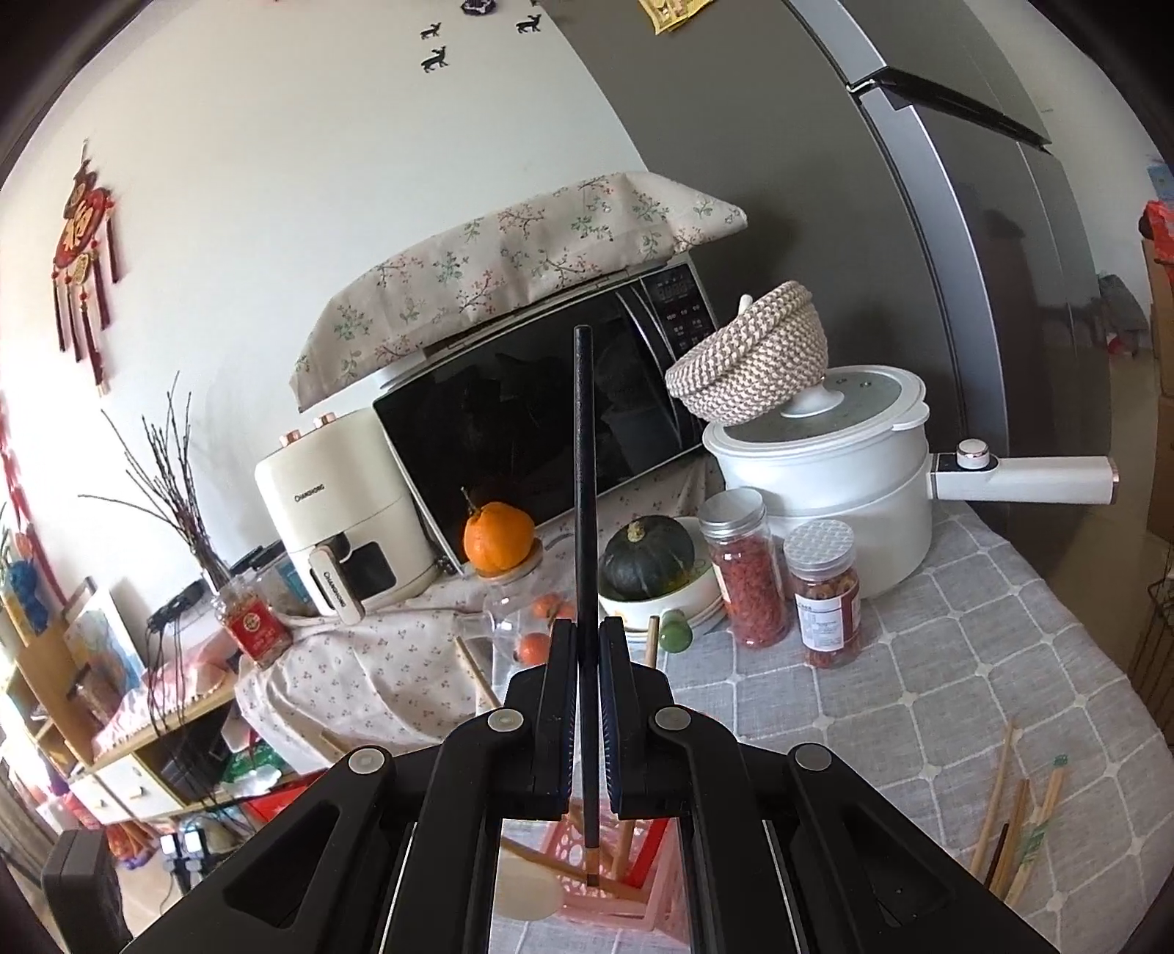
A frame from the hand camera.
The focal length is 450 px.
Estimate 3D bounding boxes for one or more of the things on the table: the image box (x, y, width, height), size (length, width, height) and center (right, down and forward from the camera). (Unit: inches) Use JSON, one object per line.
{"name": "glass jar", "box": [784, 520, 79, 149], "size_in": [2.3, 1.8, 4.5], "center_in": [7.7, 3.9, 12.5]}

